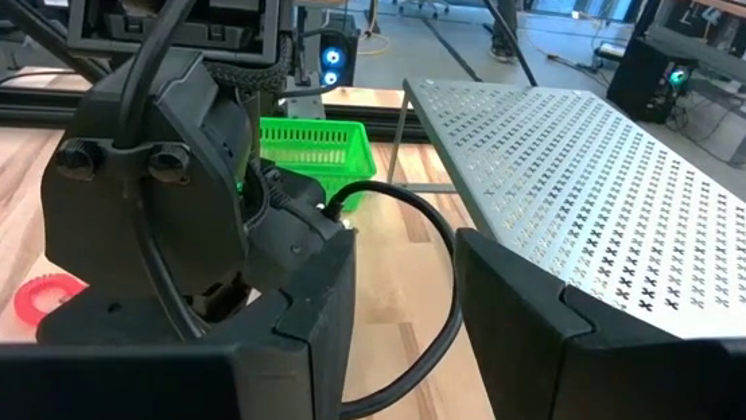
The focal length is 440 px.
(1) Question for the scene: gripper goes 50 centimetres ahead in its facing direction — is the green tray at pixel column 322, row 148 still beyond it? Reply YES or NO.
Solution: NO
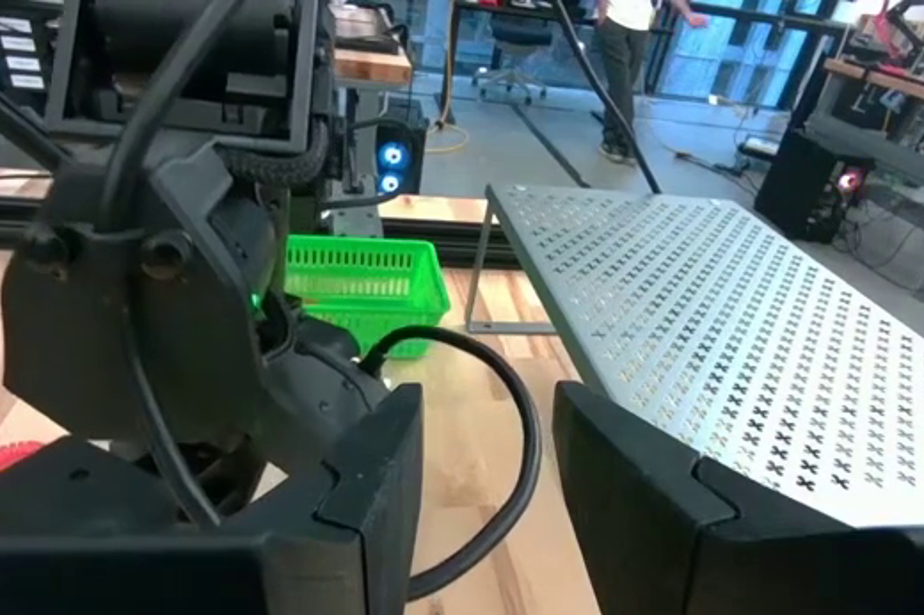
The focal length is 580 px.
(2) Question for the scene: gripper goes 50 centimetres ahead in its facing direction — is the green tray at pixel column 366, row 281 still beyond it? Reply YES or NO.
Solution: NO
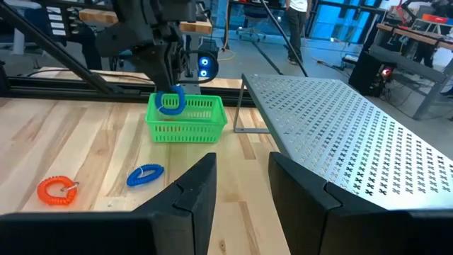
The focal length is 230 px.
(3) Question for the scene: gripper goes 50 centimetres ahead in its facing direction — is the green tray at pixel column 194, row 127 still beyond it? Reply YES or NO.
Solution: NO
